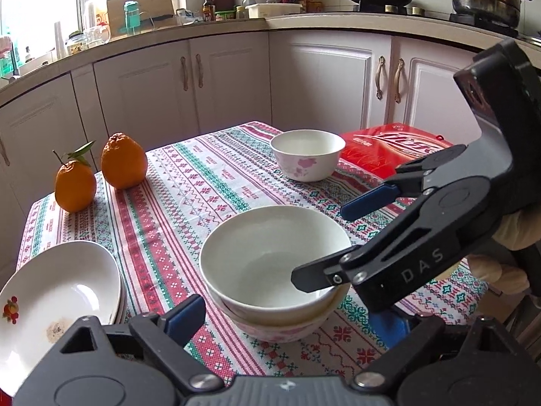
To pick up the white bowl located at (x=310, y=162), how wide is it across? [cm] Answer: 9.0cm
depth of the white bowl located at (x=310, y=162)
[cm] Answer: 37.0cm
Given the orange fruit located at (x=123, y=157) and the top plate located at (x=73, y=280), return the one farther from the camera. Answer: The orange fruit
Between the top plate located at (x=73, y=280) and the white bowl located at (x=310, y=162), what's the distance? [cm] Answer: 33.1cm
